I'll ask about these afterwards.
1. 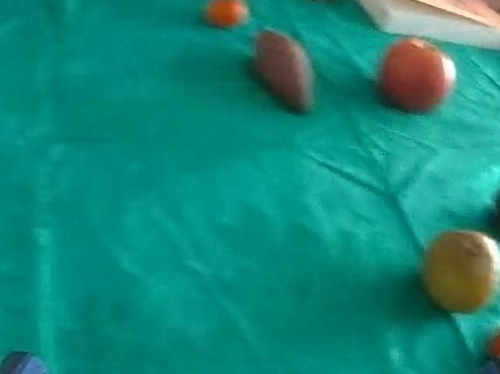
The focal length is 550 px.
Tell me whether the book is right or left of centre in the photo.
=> right
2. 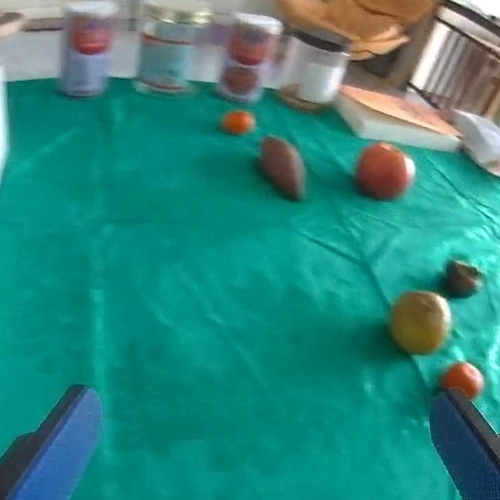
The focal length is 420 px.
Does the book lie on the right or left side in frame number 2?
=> right
